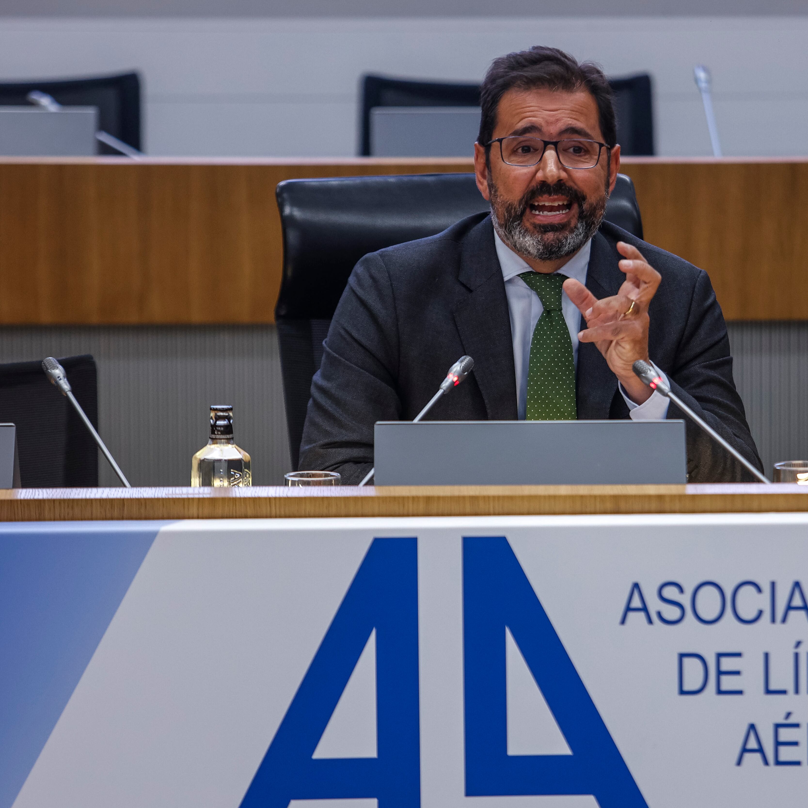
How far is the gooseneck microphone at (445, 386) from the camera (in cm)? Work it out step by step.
Opposite edges: (473, 360), (359, 484)
Real span parallel to the image plane ≈ 17.5 cm
Span in pixels = √((473 − 359)² + (484 − 360)²) = 168 px
Focal length ≈ 5380 px
Distance from the camera = focal length × real span ÷ span in pixels = 5380 × 17.5 ÷ 168 = 560.4 cm
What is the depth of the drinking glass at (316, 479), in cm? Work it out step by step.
Opposite edges: (285, 479), (341, 478)
Real span parallel to the image plane ≈ 5.7 cm
Span in pixels = √((341 − 285)² + (479 − 478)²) = 56 px
Distance from the camera = focal length × real span ÷ span in pixels = 5380 × 5.7 ÷ 56 = 547.6 cm
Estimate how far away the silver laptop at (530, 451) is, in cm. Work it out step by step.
Opposite edges: (374, 451), (685, 451)
Real span parallel to the image plane ≈ 31.4 cm
Span in pixels = 685 − 374 = 311 px
Distance from the camera = focal length × real span ÷ span in pixels = 5380 × 31.4 ÷ 311 = 543.2 cm
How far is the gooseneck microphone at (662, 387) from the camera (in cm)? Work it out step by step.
Opposite edges: (639, 359), (764, 482)
Real span parallel to the image plane ≈ 18.0 cm
Span in pixels = √((764 − 639)² + (482 − 359)²) = 175 px
Distance from the camera = focal length × real span ÷ span in pixels = 5380 × 18.0 ÷ 175 = 553.4 cm
